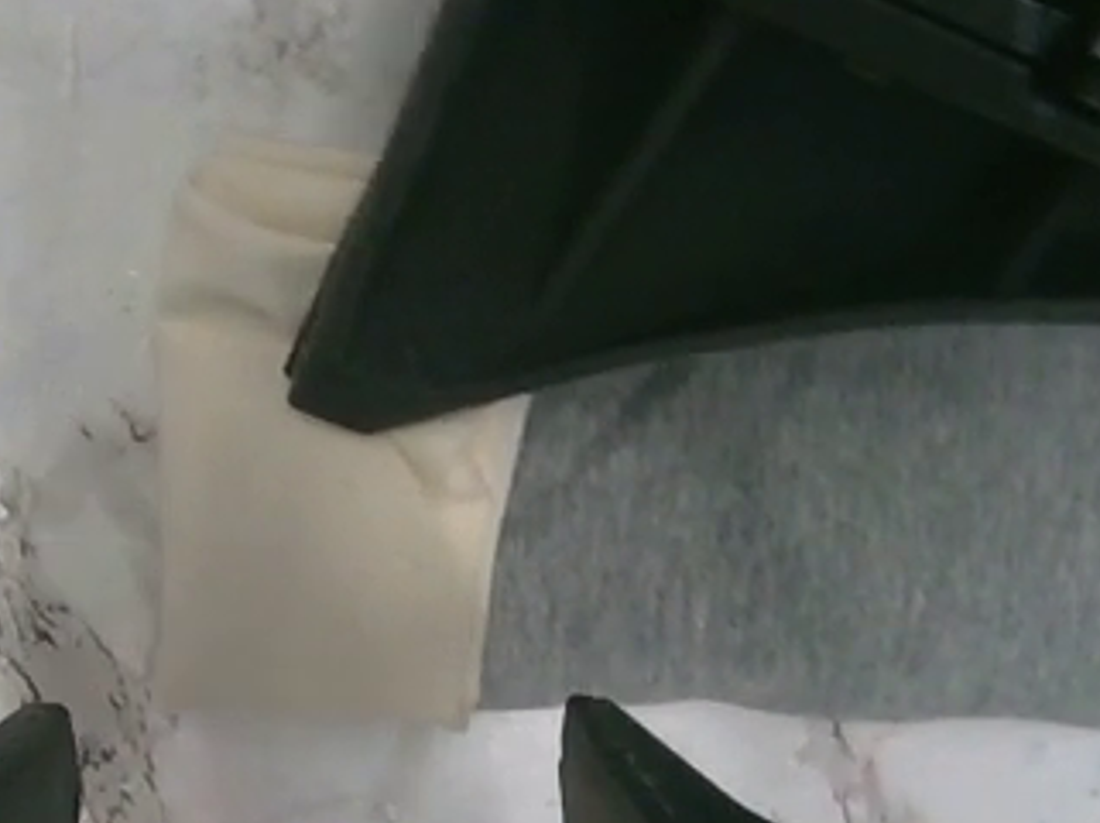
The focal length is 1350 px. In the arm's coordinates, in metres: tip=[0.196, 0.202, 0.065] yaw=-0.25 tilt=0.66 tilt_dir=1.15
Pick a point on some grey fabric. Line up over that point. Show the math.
Grey fabric: pixel (1064, 526)
Where the gripper would land: (286, 625)
Gap right in the image ≈ 0.116 m
Gap up in the image ≈ 0.010 m
Image right, in the arm's axes = (cos(yaw), sin(yaw)) = (cos(-0.25), sin(-0.25)) = (0.969, -0.247)
Image up, in the arm's axes = (-sin(yaw), cos(yaw)) = (0.247, 0.969)
Move = gap right × image right + gap up × image up = 0.116 × (0.969, -0.247) + 0.010 × (0.247, 0.969) = (0.115, -0.019) m
Goal = tip + move = (0.196, 0.202) + (0.115, -0.019) = (0.311, 0.183) m
Distance to move = √(0.115² + (-0.019)²) = 0.117 m
Already lined up (within 0.02 m)? 0.117 ≥ 0.02, so no
